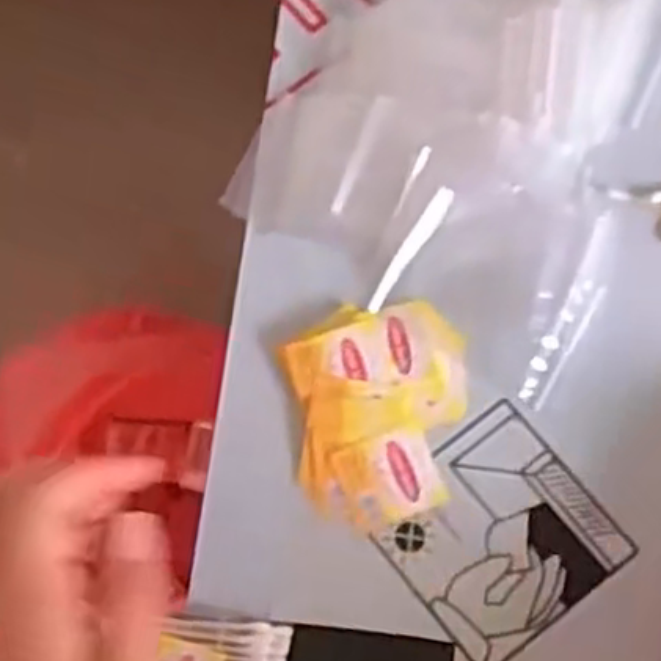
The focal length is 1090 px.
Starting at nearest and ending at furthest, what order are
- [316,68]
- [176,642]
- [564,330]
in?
[176,642] < [564,330] < [316,68]

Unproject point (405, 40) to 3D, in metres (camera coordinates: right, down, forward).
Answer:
(0.038, -0.146, 0.560)

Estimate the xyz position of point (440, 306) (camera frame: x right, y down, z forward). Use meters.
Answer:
(0.052, -0.011, 0.515)

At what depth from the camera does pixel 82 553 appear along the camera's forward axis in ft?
1.196

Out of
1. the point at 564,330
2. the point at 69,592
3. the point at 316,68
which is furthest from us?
the point at 316,68

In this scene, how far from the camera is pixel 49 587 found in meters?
0.355

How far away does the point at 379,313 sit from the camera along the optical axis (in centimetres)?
51.3

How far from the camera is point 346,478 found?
0.489 meters

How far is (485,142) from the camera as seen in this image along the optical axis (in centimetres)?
53.0

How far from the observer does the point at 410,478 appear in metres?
0.488

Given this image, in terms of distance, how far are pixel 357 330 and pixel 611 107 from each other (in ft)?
0.562

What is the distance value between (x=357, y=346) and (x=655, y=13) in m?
0.232

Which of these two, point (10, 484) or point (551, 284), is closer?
point (10, 484)

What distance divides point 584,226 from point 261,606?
0.232 m

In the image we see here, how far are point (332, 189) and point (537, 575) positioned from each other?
8.21 inches

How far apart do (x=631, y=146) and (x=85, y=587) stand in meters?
0.341

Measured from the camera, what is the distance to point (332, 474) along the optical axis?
490 mm

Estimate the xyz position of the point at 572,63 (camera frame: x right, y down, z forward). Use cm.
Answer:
(11.9, -13.0, 54.2)

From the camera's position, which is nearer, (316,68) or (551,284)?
(551,284)

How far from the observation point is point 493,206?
20.41 inches

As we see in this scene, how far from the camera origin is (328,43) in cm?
56.5

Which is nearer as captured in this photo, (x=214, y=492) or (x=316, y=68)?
(x=214, y=492)

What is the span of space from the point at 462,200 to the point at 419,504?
0.146m
